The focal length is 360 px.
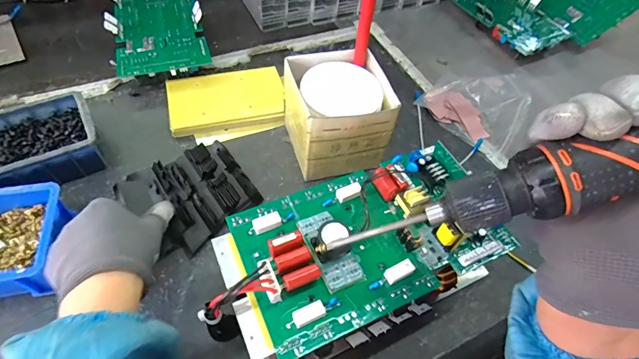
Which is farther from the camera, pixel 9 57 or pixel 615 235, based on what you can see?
pixel 9 57

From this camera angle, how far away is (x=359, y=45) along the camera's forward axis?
0.438 metres

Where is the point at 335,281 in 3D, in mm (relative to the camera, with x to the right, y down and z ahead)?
(12, 79, 278)

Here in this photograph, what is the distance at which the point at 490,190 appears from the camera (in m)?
0.193

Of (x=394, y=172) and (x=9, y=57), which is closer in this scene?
(x=394, y=172)

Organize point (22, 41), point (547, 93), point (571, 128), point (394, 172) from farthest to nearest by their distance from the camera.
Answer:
point (547, 93)
point (22, 41)
point (394, 172)
point (571, 128)

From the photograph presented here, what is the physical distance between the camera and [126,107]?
20.28 inches

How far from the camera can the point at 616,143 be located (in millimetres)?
175

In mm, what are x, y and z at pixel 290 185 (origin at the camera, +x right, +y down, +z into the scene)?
(-36, 8, 457)

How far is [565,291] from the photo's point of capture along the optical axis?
0.675 feet

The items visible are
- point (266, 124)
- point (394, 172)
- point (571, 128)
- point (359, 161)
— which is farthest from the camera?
point (266, 124)

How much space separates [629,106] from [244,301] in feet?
0.869

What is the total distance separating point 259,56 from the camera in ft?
2.022

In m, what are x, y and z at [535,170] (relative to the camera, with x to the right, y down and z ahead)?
(0.111, -0.005, 0.185)

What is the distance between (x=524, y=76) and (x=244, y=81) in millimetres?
517

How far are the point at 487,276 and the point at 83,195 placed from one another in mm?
475

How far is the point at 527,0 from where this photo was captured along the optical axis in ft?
2.608

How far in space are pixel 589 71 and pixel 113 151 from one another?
873mm

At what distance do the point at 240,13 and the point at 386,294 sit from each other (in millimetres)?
633

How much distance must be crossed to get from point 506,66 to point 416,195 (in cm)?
51.7

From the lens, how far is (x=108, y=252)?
283mm

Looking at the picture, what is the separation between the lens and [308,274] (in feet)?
0.876

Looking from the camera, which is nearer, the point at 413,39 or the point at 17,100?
the point at 17,100
